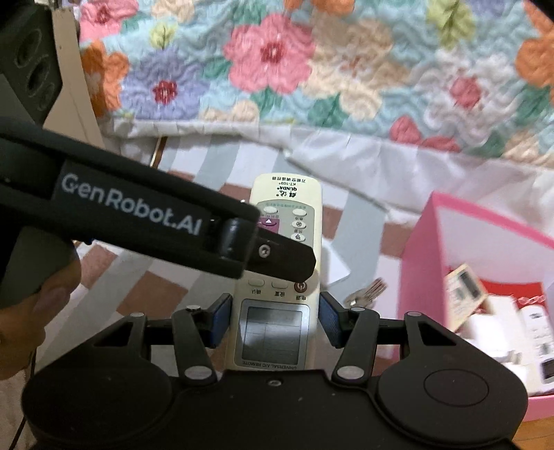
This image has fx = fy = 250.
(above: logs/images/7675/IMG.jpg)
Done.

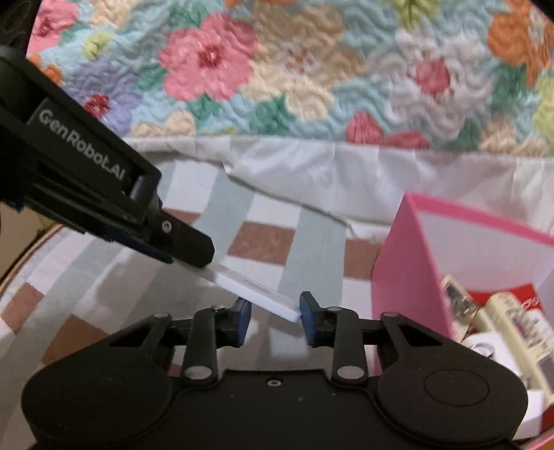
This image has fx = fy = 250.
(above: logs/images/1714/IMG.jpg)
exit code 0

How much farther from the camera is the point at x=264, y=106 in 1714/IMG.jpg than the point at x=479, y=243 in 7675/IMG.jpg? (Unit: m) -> 0.064 metres.
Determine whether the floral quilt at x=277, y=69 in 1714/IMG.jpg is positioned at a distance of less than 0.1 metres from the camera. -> No.
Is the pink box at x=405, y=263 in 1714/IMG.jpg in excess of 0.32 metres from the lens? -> No.
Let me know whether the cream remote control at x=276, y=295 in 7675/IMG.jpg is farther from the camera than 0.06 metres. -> Yes.
